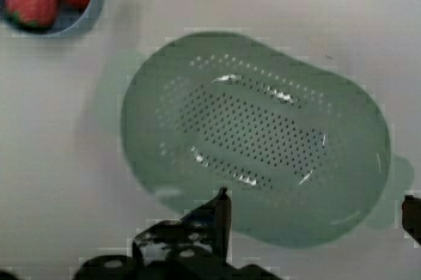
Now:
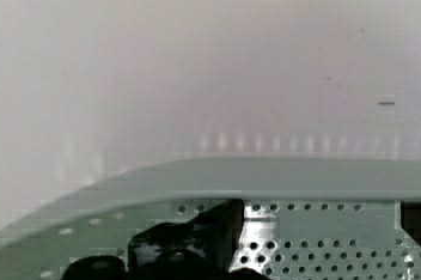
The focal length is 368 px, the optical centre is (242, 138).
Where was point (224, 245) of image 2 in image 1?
on the gripper
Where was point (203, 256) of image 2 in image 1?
on the gripper
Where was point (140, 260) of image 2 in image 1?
on the gripper
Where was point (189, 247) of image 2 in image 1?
on the gripper
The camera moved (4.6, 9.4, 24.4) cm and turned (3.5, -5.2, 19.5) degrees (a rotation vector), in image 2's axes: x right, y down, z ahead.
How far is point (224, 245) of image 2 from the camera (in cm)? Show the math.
Match in image 1: it moves with the camera, so can't triangulate
Depth ≈ 12.3 cm
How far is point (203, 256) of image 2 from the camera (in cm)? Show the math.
Match in image 1: it moves with the camera, so can't triangulate
Depth ≈ 10.2 cm
